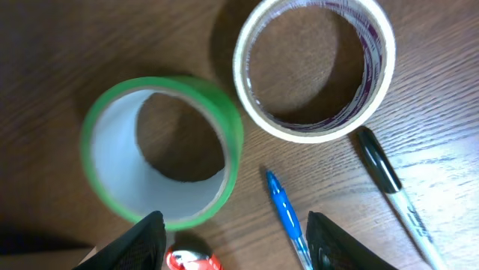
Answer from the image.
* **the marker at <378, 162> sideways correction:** 96 millimetres to the right
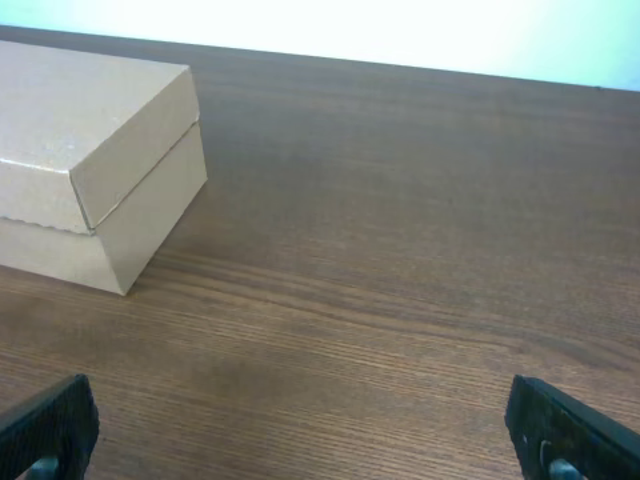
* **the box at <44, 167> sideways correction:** 132 millimetres to the left
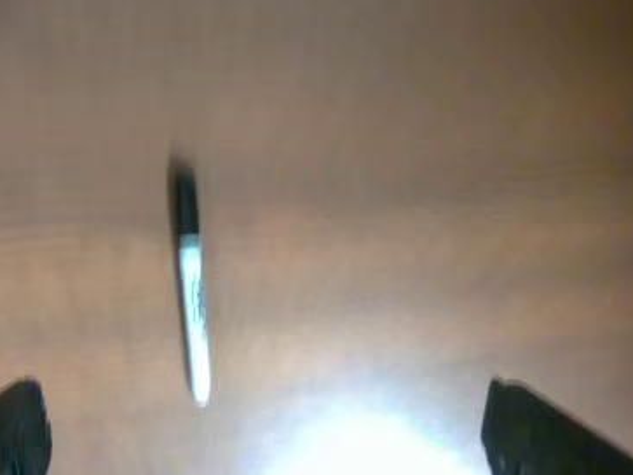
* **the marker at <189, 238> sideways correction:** 49 millimetres to the left
